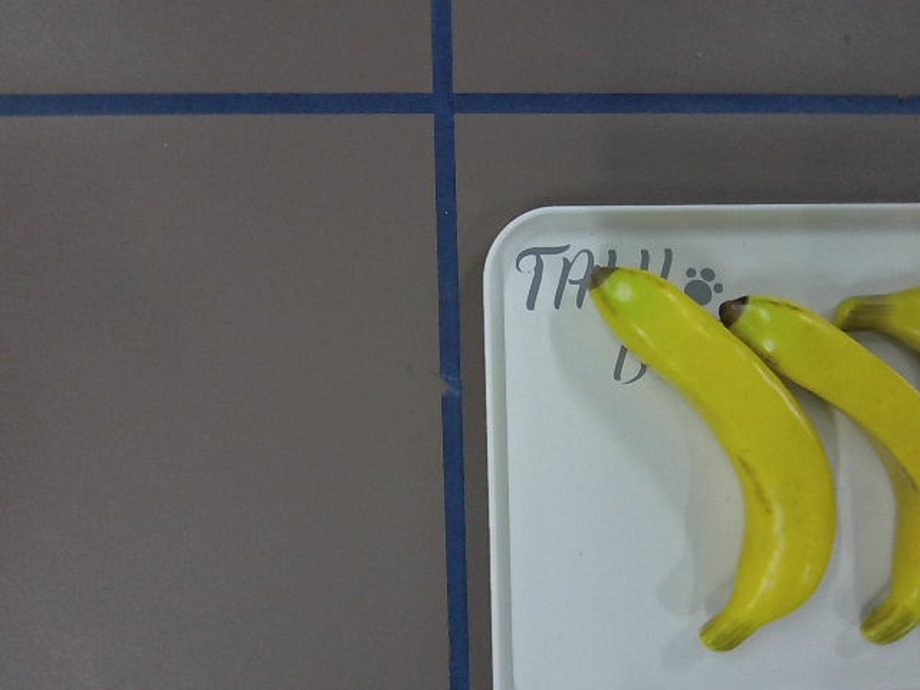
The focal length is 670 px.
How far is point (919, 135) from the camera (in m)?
0.342
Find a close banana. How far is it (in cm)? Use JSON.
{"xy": [752, 413], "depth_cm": 31.1}
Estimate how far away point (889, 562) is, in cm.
35.1
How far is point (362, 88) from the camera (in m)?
0.319
